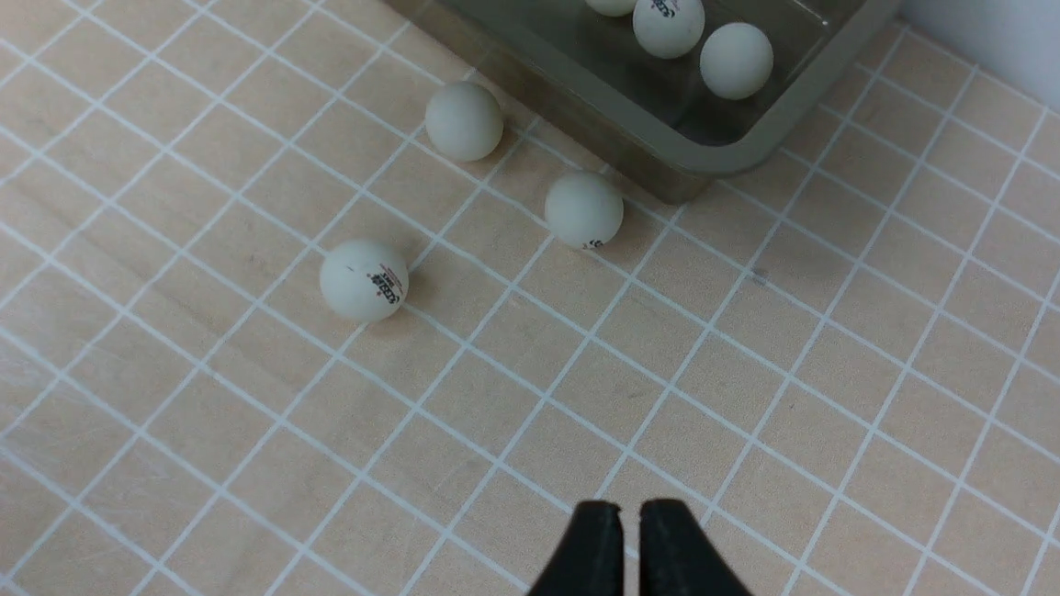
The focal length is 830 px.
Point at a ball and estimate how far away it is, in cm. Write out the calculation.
Position in the image: (365, 269)
Opposite edges: (320, 281), (408, 281)
Apparent size = 408 - 320 = 88 px
Real size ≈ 3.9 cm
Depth = focal length * real size / apparent size = 830 * 3.9 / 88 = 36.8 cm
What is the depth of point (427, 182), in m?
0.443
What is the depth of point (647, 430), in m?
0.405
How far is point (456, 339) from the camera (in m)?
0.412
